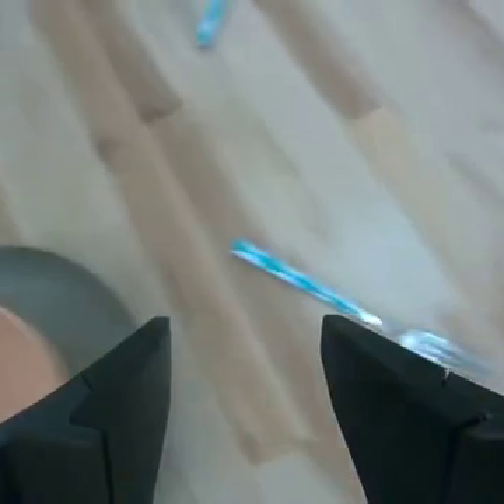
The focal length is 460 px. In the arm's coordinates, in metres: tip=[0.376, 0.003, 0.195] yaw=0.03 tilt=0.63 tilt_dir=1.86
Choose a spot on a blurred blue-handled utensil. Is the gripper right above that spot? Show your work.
Blurred blue-handled utensil: pixel (317, 291)
Going straight down, the gripper lands at: (277, 357)
Gap right in the image ≈ 0.028 m
Gap up in the image ≈ 0.042 m
Image right, in the arm's axes = (cos(yaw), sin(yaw)) = (cos(0.03), sin(0.03)) = (1.000, 0.030)
Image up, in the arm's axes = (-sin(yaw), cos(yaw)) = (-0.030, 1.000)
Move = gap right · image right + gap up · image up = 0.028 · (1.000, 0.030) + 0.042 · (-0.030, 1.000) = (0.027, 0.043) m
Target = tip + move = (0.376, 0.003) + (0.027, 0.043) = (0.403, 0.046) m
Distance to move = √(0.027² + 0.043²) = 0.051 m
Lined up (within 0.02 m)? 0.051 ≥ 0.02, so no
